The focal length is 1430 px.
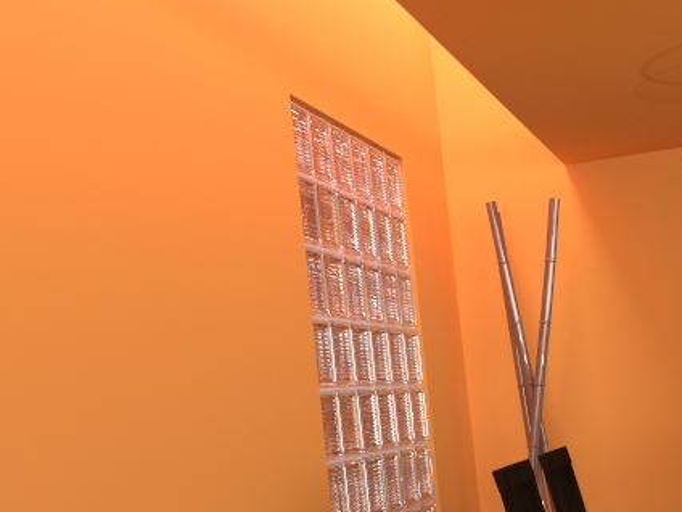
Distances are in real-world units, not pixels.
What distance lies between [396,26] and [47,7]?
244 cm

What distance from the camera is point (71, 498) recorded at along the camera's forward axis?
2.13m

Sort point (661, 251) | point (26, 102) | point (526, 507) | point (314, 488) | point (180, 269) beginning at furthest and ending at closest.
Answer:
1. point (661, 251)
2. point (314, 488)
3. point (526, 507)
4. point (180, 269)
5. point (26, 102)

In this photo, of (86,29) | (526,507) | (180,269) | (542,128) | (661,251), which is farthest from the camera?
(661,251)

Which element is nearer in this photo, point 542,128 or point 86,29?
point 86,29

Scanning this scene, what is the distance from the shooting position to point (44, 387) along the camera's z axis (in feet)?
6.90

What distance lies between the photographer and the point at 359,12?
4.19 metres

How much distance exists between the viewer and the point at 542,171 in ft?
16.2

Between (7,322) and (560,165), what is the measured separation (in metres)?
3.17

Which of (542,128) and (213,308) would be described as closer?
(213,308)

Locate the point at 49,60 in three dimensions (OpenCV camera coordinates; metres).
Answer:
(-0.46, -0.31, 2.27)

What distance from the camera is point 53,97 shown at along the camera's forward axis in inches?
89.2

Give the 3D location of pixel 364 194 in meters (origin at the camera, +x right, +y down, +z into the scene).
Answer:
(0.07, -0.17, 4.02)

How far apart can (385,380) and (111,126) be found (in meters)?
1.71

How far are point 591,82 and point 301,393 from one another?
113 cm

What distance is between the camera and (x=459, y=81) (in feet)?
16.6

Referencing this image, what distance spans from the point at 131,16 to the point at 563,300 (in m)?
2.61

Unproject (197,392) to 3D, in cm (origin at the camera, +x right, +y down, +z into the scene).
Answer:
(-27, 25, 265)

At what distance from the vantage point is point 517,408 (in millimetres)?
4900

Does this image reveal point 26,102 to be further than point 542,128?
No

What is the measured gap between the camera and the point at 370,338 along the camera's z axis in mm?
3888

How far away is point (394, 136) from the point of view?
4408mm

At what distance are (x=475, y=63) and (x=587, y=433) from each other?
1.89 meters
